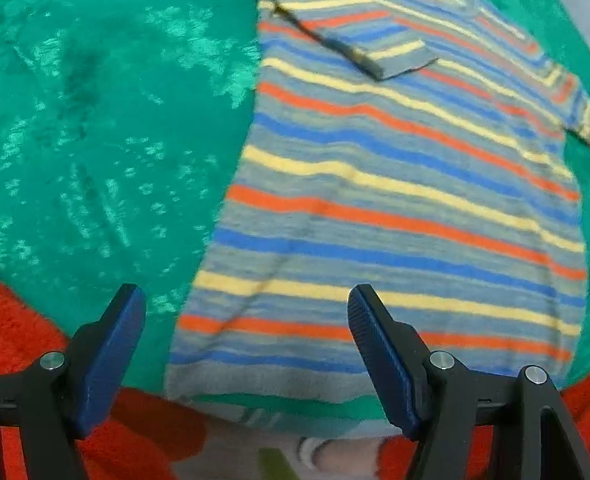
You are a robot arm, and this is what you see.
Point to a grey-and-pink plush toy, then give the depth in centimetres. not in view
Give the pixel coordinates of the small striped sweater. (391, 173)
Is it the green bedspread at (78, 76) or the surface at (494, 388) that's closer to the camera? the surface at (494, 388)
